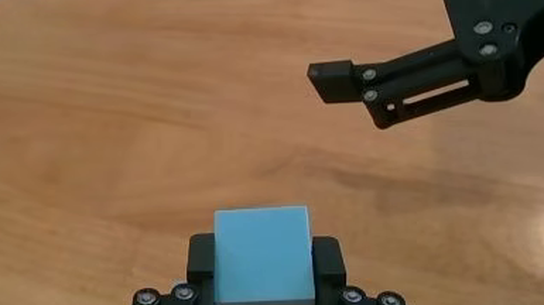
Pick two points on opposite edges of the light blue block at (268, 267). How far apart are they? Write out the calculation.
True size ≈ 2.8 cm
Edges: (215, 270), (311, 265)
Size in the image = √((311 - 215)² + (270 - 265)²) = 96 px
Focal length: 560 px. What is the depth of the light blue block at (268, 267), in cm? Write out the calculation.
Distance from the camera = focal length · true size / size in the image = 560 · 2.8 / 96 = 16.3 cm
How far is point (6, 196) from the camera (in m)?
0.360
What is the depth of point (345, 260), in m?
0.295
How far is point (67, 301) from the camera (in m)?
0.309
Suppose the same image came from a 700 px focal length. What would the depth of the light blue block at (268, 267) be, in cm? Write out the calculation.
Distance from the camera = focal length · true size / size in the image = 700 · 2.8 / 96 = 20.4 cm
